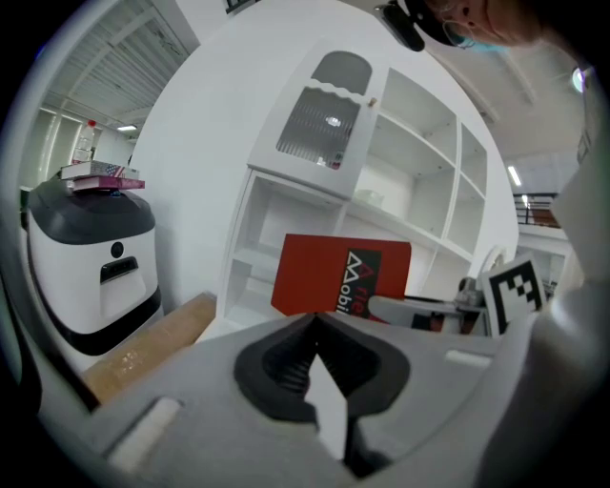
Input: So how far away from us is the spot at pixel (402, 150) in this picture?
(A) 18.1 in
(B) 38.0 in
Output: (A) 18.1 in
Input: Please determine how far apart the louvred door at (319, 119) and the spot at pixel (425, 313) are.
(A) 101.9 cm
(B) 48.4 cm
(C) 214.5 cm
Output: (B) 48.4 cm
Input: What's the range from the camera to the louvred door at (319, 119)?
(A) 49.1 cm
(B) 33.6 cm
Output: (B) 33.6 cm
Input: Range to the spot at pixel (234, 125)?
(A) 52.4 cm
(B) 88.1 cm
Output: (A) 52.4 cm
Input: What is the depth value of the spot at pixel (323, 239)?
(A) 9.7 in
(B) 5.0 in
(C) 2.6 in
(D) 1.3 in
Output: (A) 9.7 in
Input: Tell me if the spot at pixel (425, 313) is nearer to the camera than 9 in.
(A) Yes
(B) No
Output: (A) Yes
